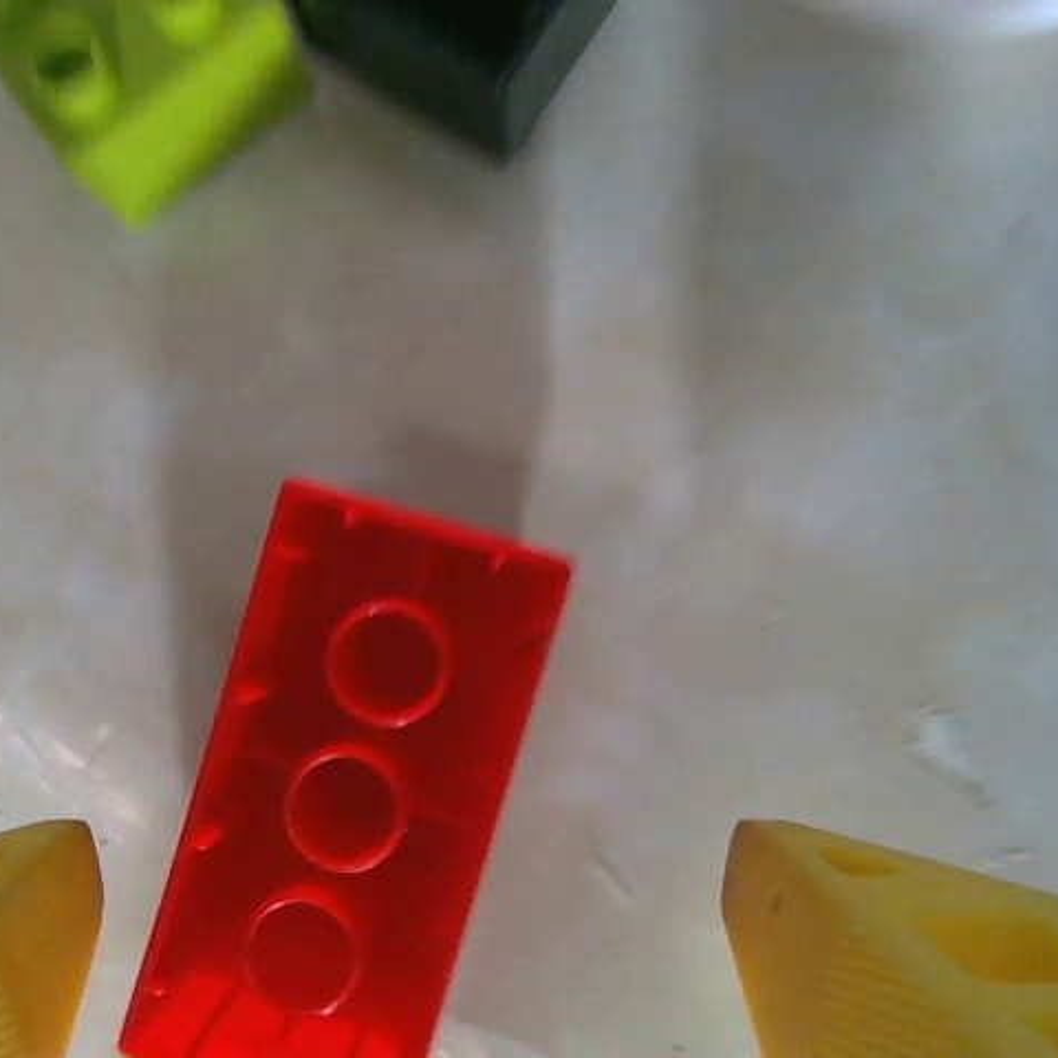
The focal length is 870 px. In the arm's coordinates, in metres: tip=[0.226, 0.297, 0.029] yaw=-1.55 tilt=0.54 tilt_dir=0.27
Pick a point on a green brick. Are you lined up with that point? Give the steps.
Green brick: at (146, 89)
Where the gripper would land: (413, 865)
Gap right in the image ≈ -0.030 m
Gap up in the image ≈ 0.087 m
Image right, in the arm's axes = (cos(yaw), sin(yaw)) = (cos(-1.55), sin(-1.55)) = (0.021, -1.000)
Image up, in the arm's axes = (-sin(yaw), cos(yaw)) = (1.000, 0.021)
Move = gap right * image right + gap up * image up = -0.030 * (0.021, -1.000) + 0.087 * (1.000, 0.021) = (0.086, 0.032) m
Goal = tip + move = (0.226, 0.297) + (0.086, 0.032) = (0.312, 0.329) m
Length of the move = sqrt(0.086^2 + 0.032^2) = 0.092 m
Lined up (within 0.02 m)? 0.092 >= 0.02, so no
